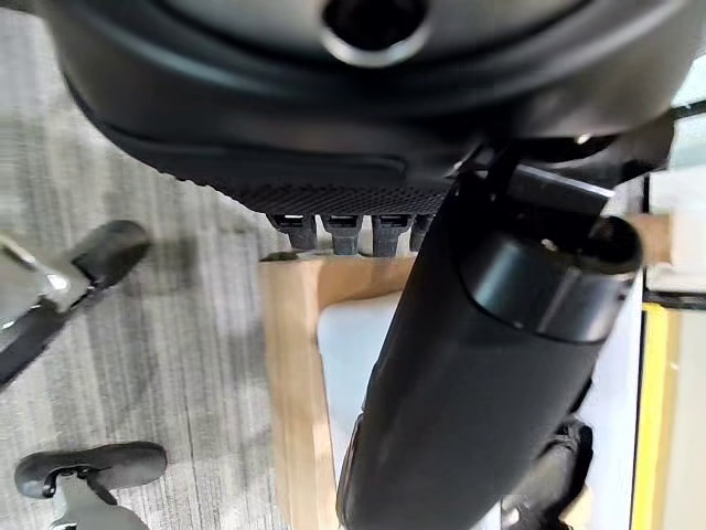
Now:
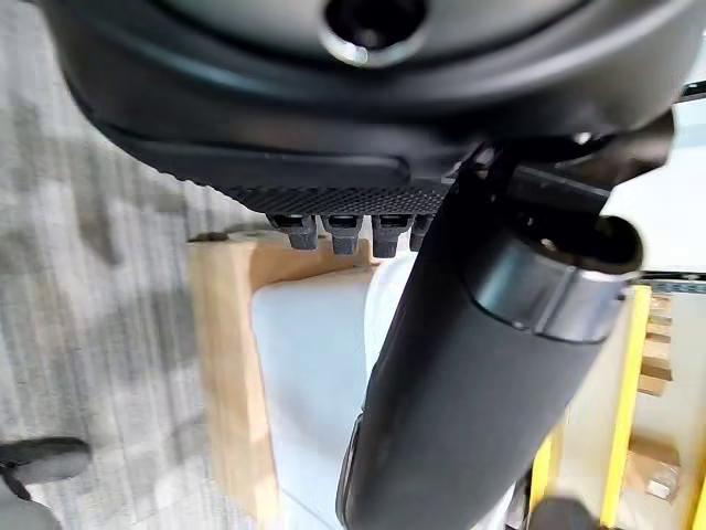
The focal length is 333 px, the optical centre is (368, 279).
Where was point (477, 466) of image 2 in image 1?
moved
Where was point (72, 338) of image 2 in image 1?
[153, 355]
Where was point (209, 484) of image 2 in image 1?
[271, 509]
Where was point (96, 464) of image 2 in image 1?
[168, 480]
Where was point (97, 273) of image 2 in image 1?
[177, 291]
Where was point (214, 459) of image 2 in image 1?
[278, 483]
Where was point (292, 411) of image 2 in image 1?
hidden
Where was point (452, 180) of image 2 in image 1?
on the gripper
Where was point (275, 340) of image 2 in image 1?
[342, 363]
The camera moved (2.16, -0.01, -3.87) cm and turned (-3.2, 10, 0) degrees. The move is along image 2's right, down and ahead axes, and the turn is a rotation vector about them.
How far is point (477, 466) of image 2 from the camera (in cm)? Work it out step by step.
Match in image 1: it moved, so can't triangulate
Depth by eye ≈ 6.7 cm
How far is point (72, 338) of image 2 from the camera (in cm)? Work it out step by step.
Match in image 1: (153, 355)
Lens distortion: small
With the camera's turn undone = (153, 355) rotated by (3.2, -10, 0) degrees = (63, 345)
Parallax in x = 63 - 72 = -9 px, too small to triangulate
Depth by eye ≈ 52.1 cm
